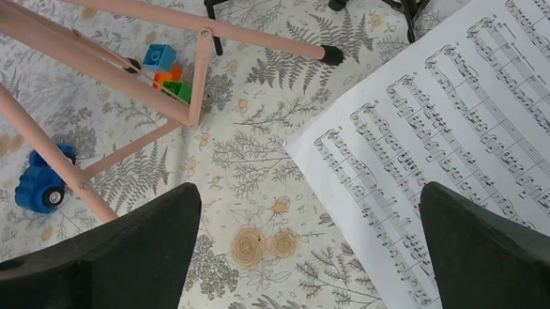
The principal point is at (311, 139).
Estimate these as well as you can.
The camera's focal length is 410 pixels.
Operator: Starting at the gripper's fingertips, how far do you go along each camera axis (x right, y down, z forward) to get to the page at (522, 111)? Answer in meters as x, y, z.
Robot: (0.183, -0.043, 0.200)
